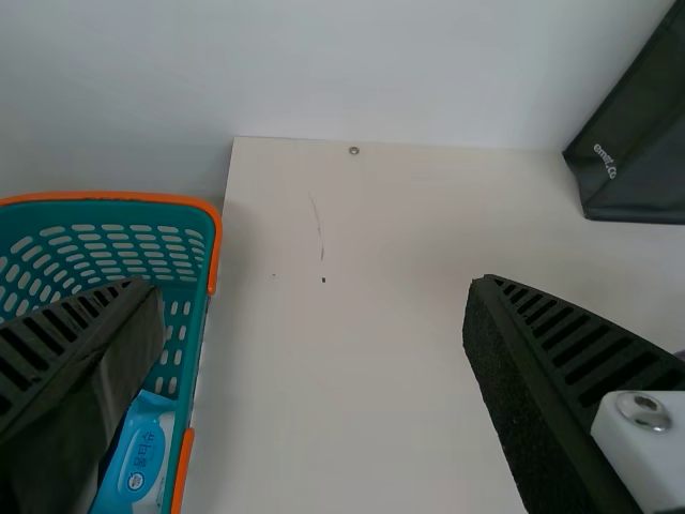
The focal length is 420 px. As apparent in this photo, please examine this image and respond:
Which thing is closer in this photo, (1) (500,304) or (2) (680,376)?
(2) (680,376)

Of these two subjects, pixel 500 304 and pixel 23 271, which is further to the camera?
pixel 23 271

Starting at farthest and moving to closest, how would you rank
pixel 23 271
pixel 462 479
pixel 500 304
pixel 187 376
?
pixel 23 271
pixel 462 479
pixel 187 376
pixel 500 304

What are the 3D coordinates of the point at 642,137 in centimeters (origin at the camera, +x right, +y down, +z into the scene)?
(34.2, -12.8, 47.1)

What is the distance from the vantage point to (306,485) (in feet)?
1.27

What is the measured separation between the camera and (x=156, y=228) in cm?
51.4

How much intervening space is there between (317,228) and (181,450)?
0.29 m

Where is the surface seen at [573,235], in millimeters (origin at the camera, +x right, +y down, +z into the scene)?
(308, -21, 554)

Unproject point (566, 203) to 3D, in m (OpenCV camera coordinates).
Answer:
(0.313, -0.065, 0.580)

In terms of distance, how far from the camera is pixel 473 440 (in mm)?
416

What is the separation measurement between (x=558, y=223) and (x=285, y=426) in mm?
435

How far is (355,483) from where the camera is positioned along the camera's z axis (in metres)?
0.39

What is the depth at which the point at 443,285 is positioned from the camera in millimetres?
502

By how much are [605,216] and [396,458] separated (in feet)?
1.39

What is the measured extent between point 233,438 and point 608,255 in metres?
0.51

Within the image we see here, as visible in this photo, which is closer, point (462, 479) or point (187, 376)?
point (187, 376)

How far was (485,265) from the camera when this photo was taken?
52.1cm

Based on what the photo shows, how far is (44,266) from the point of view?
0.52 m

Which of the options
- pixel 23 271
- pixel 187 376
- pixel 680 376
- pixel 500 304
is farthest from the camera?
pixel 23 271

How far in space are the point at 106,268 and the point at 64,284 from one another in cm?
5.3

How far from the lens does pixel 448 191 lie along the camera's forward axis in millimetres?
575

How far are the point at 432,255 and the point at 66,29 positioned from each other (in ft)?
1.61

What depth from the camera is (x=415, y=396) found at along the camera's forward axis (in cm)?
43.4
